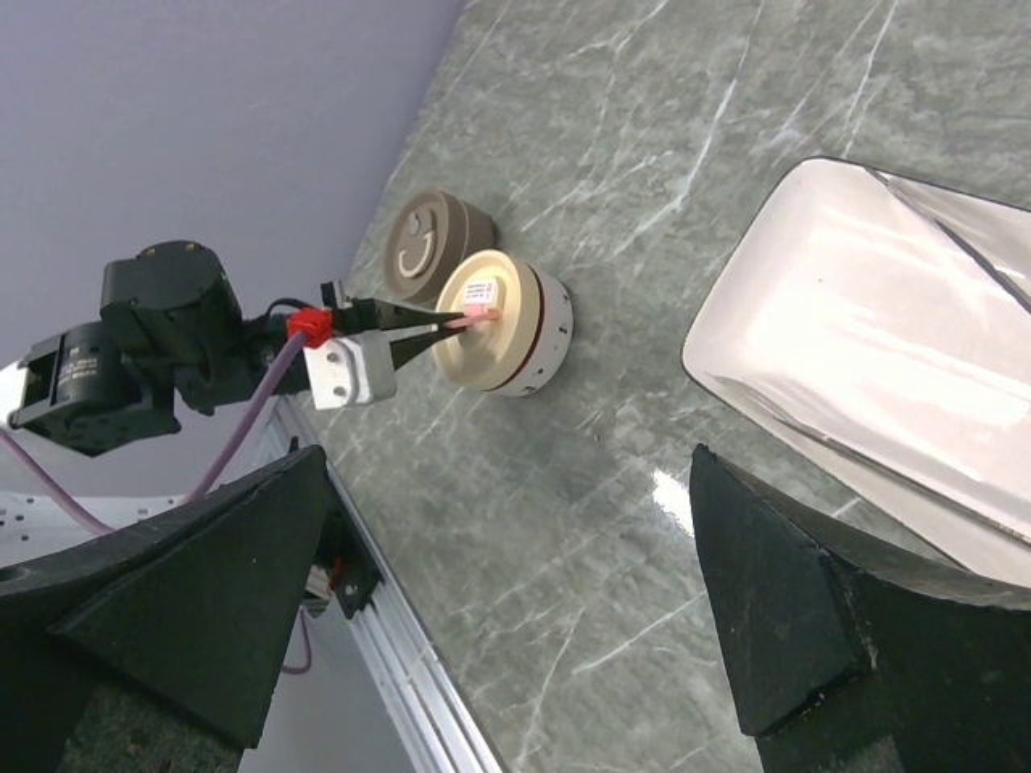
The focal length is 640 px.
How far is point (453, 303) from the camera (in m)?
0.552
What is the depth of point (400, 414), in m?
0.701
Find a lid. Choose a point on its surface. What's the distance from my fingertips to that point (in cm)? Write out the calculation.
Where the fingertips would meet: at (504, 461), depth ≈ 14.9 cm
Lid: at (480, 358), depth ≈ 51.4 cm
Ahead = object depth − fingertip depth = 51.4 − 14.9 = 36.5 cm
Right of the fingertips ≈ -3.2 cm
Down from the fingertips ≈ -3.8 cm
Straight-line distance = √(ahead² + right² + down²) = √(36.5² + (-3.2)² + (-3.8)²) = 36.8 cm
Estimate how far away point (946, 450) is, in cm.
31.3
